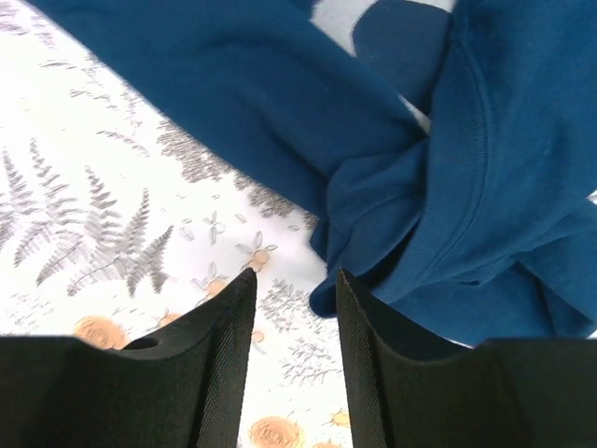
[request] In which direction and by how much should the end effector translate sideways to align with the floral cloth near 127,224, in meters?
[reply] 0.106 left
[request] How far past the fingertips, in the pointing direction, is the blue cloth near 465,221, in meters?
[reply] 0.021
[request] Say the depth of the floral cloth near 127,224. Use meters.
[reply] 0.229
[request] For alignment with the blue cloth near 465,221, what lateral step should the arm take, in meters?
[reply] 0.072 right
